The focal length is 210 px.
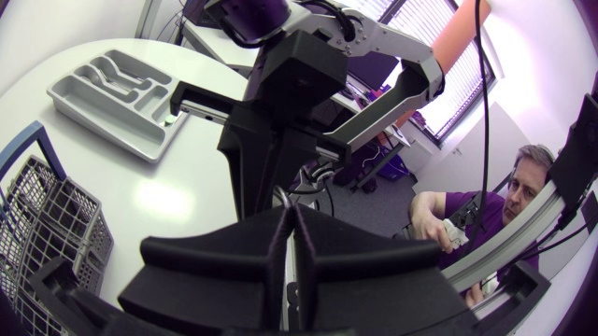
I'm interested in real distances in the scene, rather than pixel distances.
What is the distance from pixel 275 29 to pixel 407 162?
3.505 meters

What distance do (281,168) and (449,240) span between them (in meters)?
0.487

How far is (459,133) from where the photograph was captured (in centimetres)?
260.2

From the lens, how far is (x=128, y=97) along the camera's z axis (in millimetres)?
388

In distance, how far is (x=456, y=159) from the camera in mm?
2526

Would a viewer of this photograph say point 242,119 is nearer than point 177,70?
Yes

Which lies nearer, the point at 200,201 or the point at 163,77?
the point at 200,201

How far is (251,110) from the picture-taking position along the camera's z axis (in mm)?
148

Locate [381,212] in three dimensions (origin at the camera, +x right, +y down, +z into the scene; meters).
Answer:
(0.957, 0.630, 2.010)

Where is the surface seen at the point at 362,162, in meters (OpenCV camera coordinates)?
(0.614, 0.091, 1.740)

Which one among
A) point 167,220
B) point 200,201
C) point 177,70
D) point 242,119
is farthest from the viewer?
point 177,70

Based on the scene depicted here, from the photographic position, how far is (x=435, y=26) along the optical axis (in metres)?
1.916

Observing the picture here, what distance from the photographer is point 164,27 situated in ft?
3.165

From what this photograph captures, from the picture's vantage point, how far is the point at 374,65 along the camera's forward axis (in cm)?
166.1

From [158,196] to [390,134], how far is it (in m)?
1.632

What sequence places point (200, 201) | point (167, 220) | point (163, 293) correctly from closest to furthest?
point (163, 293) < point (167, 220) < point (200, 201)

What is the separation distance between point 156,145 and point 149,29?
649mm

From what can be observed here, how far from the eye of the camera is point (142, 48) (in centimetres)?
59.0

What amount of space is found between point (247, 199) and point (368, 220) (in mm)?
1910

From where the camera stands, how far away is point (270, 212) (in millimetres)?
93

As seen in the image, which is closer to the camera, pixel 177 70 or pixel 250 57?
pixel 177 70

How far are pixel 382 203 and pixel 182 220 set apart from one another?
7.348 ft

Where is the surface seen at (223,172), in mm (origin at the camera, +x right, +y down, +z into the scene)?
(-145, 44, 446)
